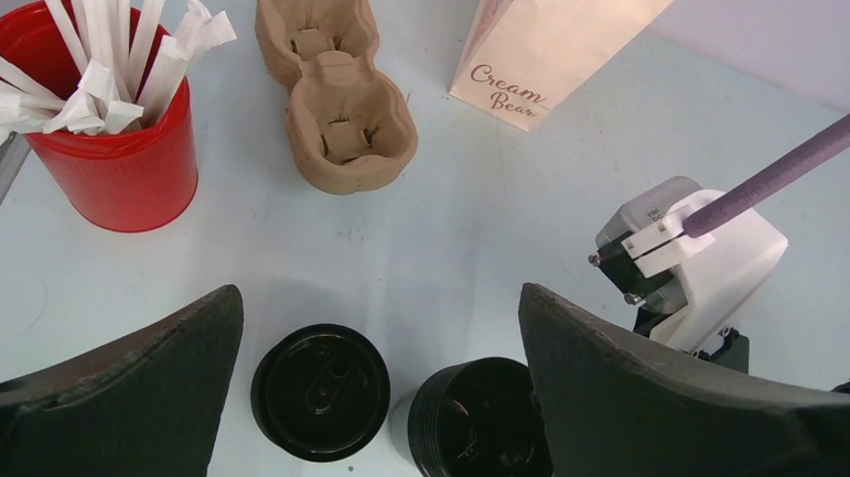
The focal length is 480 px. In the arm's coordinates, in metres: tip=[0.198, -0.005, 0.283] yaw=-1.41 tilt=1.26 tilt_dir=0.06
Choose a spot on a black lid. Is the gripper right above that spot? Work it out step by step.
Black lid: at (322, 376)
Where the gripper would land: (301, 362)
Error right in the image ~ 0.016 m
Error up in the image ~ -0.009 m
Image right, in the arm's axes = (cos(yaw), sin(yaw)) = (cos(-1.41), sin(-1.41)) = (0.160, -0.987)
Image up, in the arm's axes = (-sin(yaw), cos(yaw)) = (0.987, 0.160)
Move = error right * image right + error up * image up = 0.016 * (0.160, -0.987) + (-0.009) * (0.987, 0.160) = (-0.006, -0.017) m
New position = tip + move = (0.198, -0.005) + (-0.006, -0.017) = (0.192, -0.022) m
Length of the move = sqrt((-0.006)**2 + (-0.017)**2) = 0.018 m
Lined up (within 0.02 m)? 0.018 < 0.02, so yes
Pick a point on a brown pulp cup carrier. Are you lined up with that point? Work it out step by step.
Brown pulp cup carrier: at (352, 131)
Where the gripper would land: (301, 362)
Error right in the image ~ 0.042 m
Error up in the image ~ 0.222 m
Image right, in the arm's axes = (cos(yaw), sin(yaw)) = (cos(-1.41), sin(-1.41)) = (0.160, -0.987)
Image up, in the arm's axes = (-sin(yaw), cos(yaw)) = (0.987, 0.160)
Move = error right * image right + error up * image up = 0.042 * (0.160, -0.987) + 0.222 * (0.987, 0.160) = (0.226, -0.006) m
New position = tip + move = (0.198, -0.005) + (0.226, -0.006) = (0.424, -0.011) m
Length of the move = sqrt(0.226**2 + (-0.006)**2) = 0.226 m
Lined up (within 0.02 m)? 0.226 >= 0.02, so no
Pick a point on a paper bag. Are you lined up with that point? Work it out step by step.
Paper bag: at (559, 18)
Where the gripper would land: (301, 362)
Error right in the image ~ 0.212 m
Error up in the image ~ 0.306 m
Image right, in the arm's axes = (cos(yaw), sin(yaw)) = (cos(-1.41), sin(-1.41)) = (0.160, -0.987)
Image up, in the arm's axes = (-sin(yaw), cos(yaw)) = (0.987, 0.160)
Move = error right * image right + error up * image up = 0.212 * (0.160, -0.987) + 0.306 * (0.987, 0.160) = (0.336, -0.160) m
New position = tip + move = (0.198, -0.005) + (0.336, -0.160) = (0.534, -0.165) m
Length of the move = sqrt(0.336**2 + (-0.160)**2) = 0.372 m
Lined up (within 0.02 m)? 0.372 >= 0.02, so no
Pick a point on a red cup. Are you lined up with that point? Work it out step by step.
Red cup: at (124, 174)
Where the gripper would land: (301, 362)
Error right in the image ~ -0.126 m
Error up in the image ~ 0.113 m
Image right, in the arm's axes = (cos(yaw), sin(yaw)) = (cos(-1.41), sin(-1.41)) = (0.160, -0.987)
Image up, in the arm's axes = (-sin(yaw), cos(yaw)) = (0.987, 0.160)
Move = error right * image right + error up * image up = -0.126 * (0.160, -0.987) + 0.113 * (0.987, 0.160) = (0.091, 0.142) m
New position = tip + move = (0.198, -0.005) + (0.091, 0.142) = (0.289, 0.137) m
Length of the move = sqrt(0.091**2 + 0.142**2) = 0.169 m
Lined up (within 0.02 m)? 0.169 >= 0.02, so no
